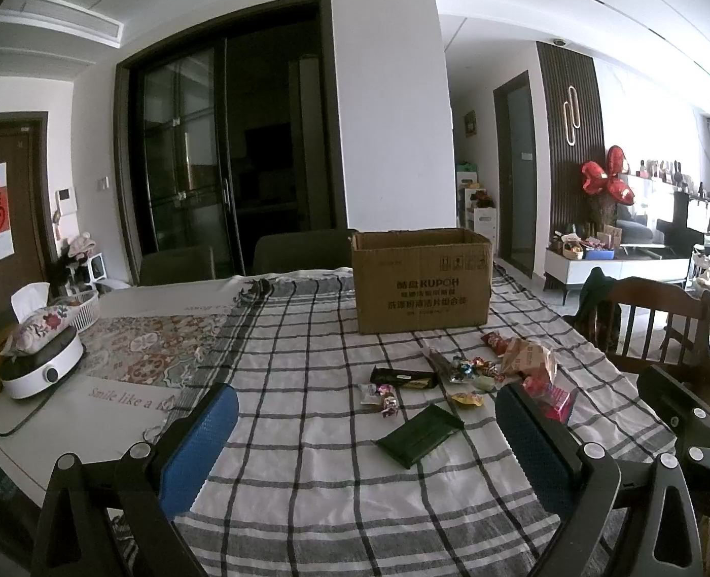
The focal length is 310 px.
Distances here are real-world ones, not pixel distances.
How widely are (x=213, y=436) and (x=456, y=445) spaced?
272 mm

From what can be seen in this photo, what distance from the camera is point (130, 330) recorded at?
2.058ft

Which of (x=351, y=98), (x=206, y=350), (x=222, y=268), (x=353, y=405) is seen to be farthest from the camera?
(x=222, y=268)

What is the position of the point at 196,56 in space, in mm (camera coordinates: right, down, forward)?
(-1043, -1507, 1402)

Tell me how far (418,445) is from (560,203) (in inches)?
107.61

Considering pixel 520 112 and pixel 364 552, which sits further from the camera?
pixel 520 112

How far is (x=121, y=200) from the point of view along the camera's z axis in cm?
161.8

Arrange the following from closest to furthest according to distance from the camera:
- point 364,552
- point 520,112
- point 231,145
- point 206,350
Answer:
point 364,552 < point 206,350 < point 231,145 < point 520,112

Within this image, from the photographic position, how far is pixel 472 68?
272.8cm

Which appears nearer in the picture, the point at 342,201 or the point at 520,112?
the point at 342,201

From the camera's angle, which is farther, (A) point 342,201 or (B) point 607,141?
(B) point 607,141

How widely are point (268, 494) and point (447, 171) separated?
1.631 metres

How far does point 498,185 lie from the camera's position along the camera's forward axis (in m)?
3.324

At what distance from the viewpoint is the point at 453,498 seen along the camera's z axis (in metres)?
0.220

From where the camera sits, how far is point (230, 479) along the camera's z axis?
25.5 centimetres

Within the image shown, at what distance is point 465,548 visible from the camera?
0.170 metres

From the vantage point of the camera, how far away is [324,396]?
0.383m

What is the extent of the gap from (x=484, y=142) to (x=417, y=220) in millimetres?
2824

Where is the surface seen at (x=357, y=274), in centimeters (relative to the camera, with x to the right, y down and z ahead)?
(0.4, -2.2, 49.0)

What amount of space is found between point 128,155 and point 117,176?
0.518 feet

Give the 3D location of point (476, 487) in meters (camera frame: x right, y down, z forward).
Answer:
(0.109, 0.181, 0.226)

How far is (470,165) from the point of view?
3967mm

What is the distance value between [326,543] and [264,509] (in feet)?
0.224
